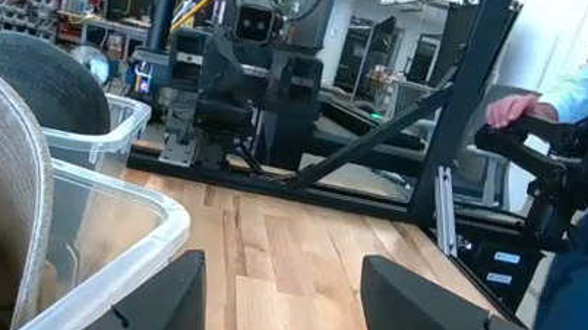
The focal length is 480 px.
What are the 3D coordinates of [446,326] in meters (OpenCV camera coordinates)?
(0.023, 0.025, 0.073)

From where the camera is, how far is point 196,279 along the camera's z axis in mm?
87

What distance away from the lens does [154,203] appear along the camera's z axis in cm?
25.1

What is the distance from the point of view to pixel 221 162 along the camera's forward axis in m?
0.753

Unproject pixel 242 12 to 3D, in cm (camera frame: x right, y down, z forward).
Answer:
(-6.7, -19.2, 60.5)

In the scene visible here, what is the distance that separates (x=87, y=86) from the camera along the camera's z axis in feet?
1.474

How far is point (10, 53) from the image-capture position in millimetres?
441

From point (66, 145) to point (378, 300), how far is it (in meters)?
0.306

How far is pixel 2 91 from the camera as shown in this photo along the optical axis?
0.586 ft

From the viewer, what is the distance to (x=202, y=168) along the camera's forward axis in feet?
2.413

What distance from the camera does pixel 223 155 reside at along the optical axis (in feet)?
2.473

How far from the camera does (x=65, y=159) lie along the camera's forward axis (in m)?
0.341

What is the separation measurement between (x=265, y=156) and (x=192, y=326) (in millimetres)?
682

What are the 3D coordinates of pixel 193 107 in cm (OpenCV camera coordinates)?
(-15.6, -8.9, 72.5)
